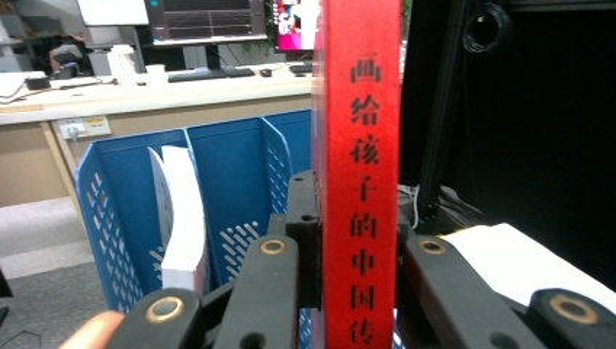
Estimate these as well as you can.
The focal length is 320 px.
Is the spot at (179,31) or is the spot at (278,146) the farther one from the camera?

The spot at (179,31)

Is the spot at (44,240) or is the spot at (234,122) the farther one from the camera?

The spot at (44,240)

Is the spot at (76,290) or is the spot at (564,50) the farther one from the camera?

The spot at (76,290)

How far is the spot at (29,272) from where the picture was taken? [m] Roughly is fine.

Roughly 1.4 m

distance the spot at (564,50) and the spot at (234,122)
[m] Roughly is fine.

Roughly 1.2 m

